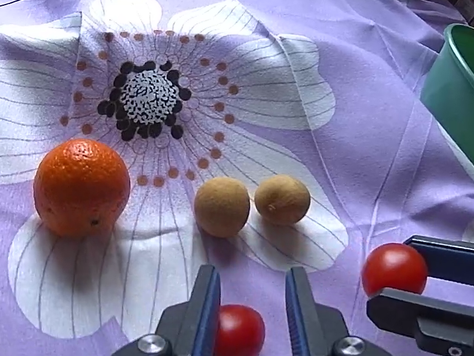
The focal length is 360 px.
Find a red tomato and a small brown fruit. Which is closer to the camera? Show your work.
Red tomato: at (394, 265), depth ≈ 12.6 cm
Small brown fruit: at (281, 198), depth ≈ 16.5 cm
Depths: 12.6 < 16.5
Answer: red tomato
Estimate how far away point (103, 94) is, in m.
0.172
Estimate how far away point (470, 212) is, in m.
0.188
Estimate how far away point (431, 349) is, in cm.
10.0
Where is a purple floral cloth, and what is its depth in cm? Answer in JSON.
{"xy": [204, 56], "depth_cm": 20.0}
